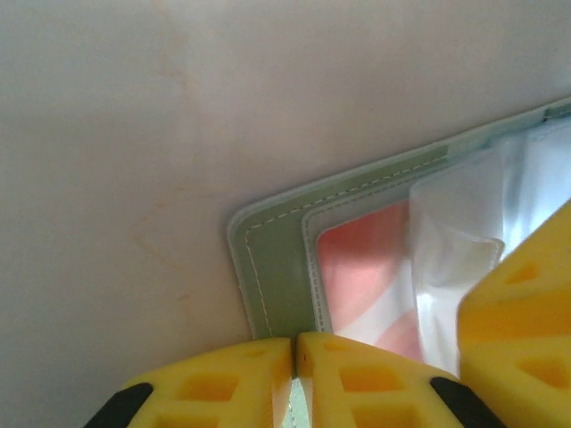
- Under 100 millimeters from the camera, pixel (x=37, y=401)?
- Yes.
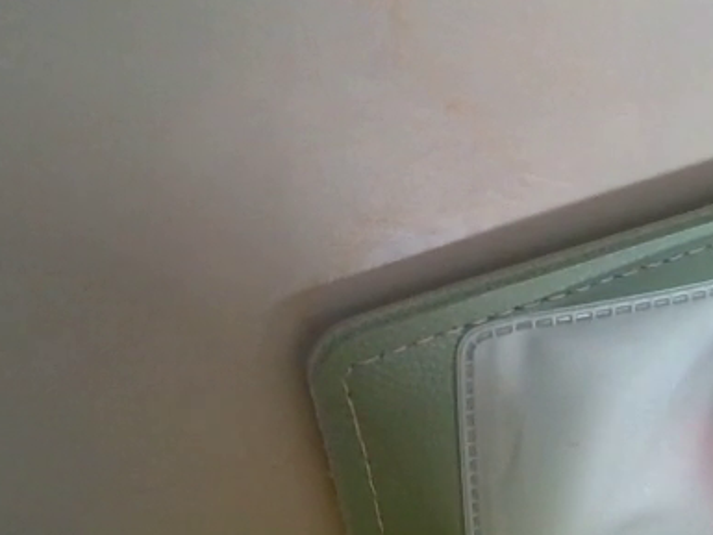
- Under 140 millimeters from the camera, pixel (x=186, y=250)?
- Yes.
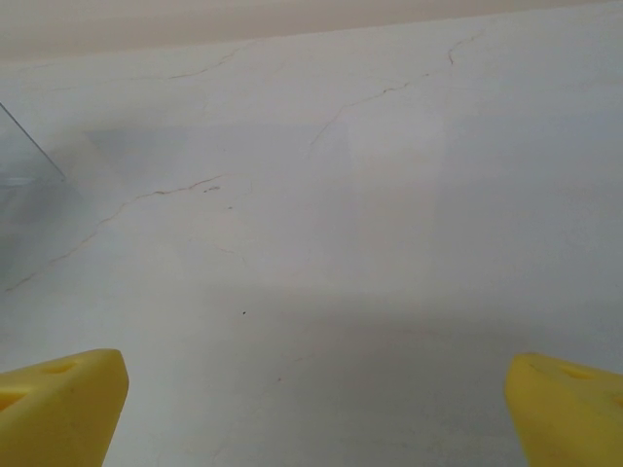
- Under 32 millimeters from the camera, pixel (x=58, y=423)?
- No.
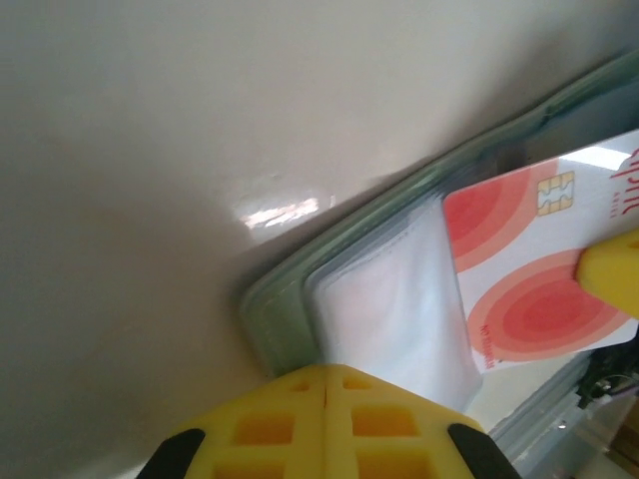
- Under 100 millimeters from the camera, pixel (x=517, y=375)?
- No.
